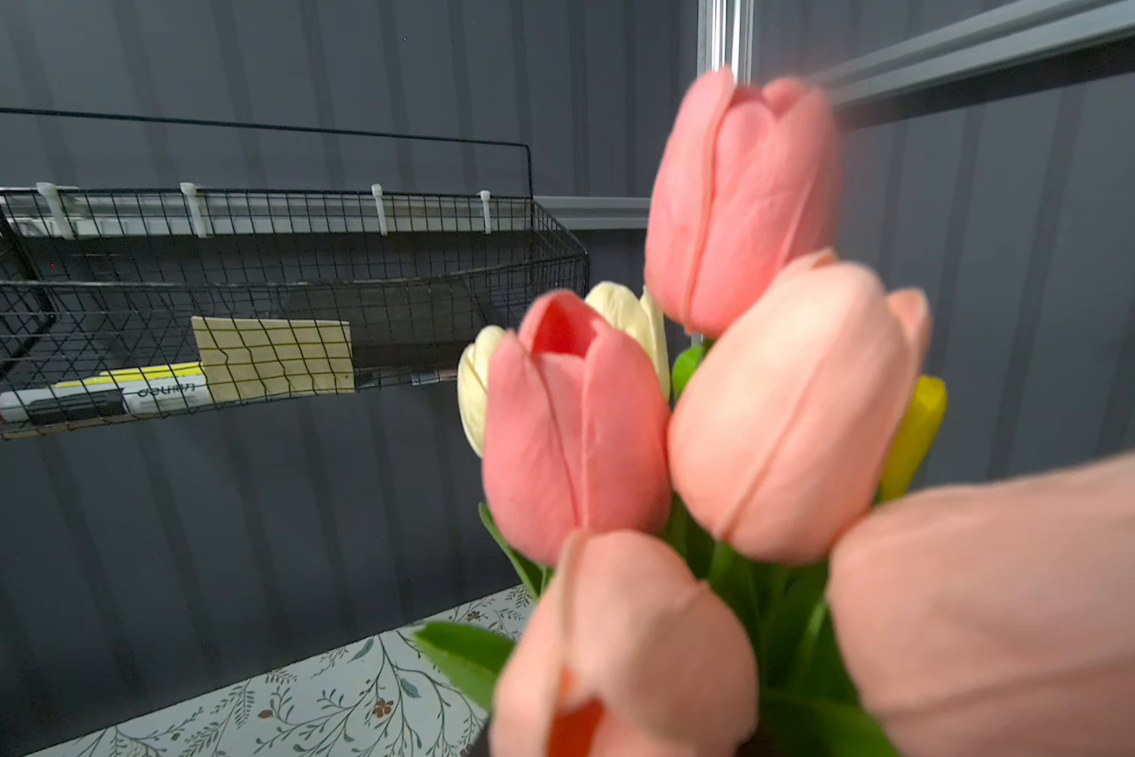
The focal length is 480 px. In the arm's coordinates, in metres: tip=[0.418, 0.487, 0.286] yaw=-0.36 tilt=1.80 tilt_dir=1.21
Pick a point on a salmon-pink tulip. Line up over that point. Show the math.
Salmon-pink tulip: pixel (574, 458)
Going straight down, the gripper lands at: (634, 653)
Gap right in the image ≈ -0.010 m
Gap up in the image ≈ -0.011 m, after correcting for the viewing angle (in raw pixels, the point is above the landing spot)
Image right, in the arm's axes = (cos(yaw), sin(yaw)) = (cos(-0.36), sin(-0.36)) = (0.936, -0.352)
Image up, in the arm's axes = (-sin(yaw), cos(yaw)) = (0.352, 0.936)
Move = gap right * image right + gap up * image up = -0.010 * (0.936, -0.352) + (-0.011) * (0.352, 0.936) = (-0.013, -0.007) m
Goal = tip + move = (0.418, 0.487) + (-0.013, -0.007) = (0.405, 0.480) m
Length of the move = sqrt((-0.013)^2 + (-0.007)^2) = 0.015 m
Already lined up (within 0.02 m)? 0.015 < 0.02, so yes
